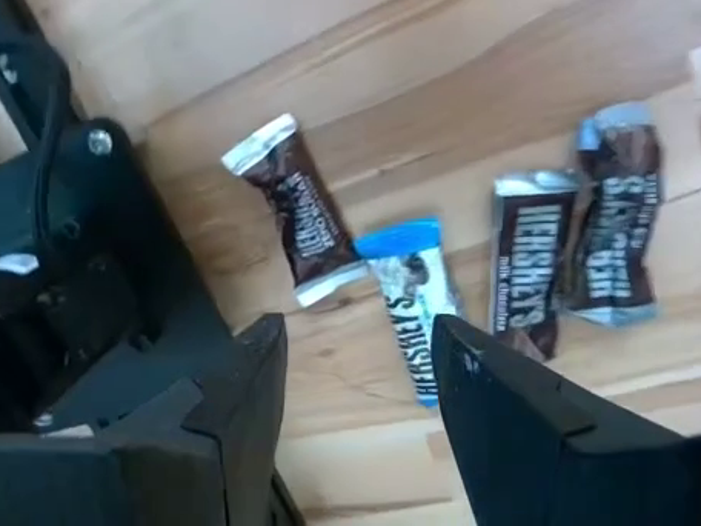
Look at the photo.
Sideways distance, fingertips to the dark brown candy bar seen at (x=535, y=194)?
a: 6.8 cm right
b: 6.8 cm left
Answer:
a
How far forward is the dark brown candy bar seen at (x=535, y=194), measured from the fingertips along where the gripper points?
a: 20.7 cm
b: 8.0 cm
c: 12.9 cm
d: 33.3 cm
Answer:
b
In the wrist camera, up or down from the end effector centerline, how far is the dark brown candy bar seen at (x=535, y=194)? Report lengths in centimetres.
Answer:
1.4 cm up
